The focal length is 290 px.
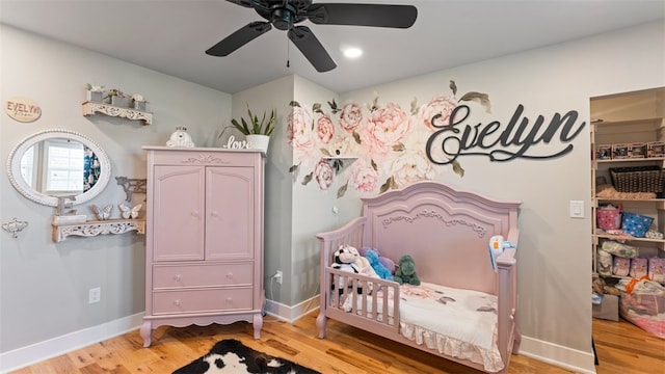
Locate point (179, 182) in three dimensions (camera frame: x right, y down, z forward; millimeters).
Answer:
(-1215, -37, 2268)

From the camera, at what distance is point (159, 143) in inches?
106

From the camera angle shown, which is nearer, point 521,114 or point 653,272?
point 521,114

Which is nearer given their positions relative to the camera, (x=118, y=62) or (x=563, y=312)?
(x=563, y=312)

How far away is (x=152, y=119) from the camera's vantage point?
8.54ft

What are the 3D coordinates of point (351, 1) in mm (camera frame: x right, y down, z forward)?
(112, -1083, 1671)

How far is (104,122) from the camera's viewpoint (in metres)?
2.35

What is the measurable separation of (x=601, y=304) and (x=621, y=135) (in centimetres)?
174

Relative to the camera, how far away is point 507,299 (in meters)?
1.58

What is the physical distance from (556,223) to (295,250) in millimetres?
2098

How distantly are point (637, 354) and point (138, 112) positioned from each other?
14.2 feet

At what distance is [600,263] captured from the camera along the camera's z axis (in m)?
2.88

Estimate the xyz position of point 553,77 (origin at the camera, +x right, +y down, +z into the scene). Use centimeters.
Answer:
(161, -80, 209)

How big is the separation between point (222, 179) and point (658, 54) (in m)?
3.10

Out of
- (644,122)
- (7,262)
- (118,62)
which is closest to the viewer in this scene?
(7,262)

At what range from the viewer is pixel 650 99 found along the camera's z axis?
2840 millimetres

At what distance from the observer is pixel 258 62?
7.99ft

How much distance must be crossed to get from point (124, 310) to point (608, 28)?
419 cm

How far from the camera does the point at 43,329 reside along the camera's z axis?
2.04 m

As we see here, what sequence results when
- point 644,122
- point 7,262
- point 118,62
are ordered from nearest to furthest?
point 7,262, point 118,62, point 644,122

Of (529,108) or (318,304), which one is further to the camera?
(318,304)

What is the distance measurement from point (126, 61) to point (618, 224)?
483 cm

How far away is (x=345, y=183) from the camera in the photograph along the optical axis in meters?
3.14
